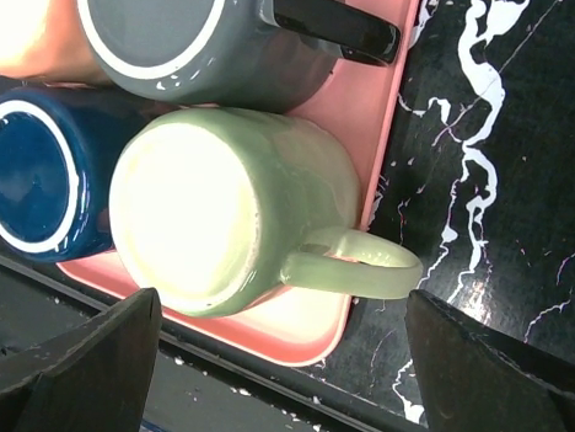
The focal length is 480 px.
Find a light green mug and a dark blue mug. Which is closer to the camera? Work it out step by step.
Light green mug: at (235, 202), depth ≈ 16.8 cm
Dark blue mug: at (52, 143), depth ≈ 20.9 cm
Depths: 16.8 < 20.9
Answer: light green mug
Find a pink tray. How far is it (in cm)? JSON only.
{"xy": [295, 330], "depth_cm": 27.1}
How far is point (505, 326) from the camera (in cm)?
22.5
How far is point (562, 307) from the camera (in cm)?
21.4
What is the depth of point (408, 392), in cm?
25.2
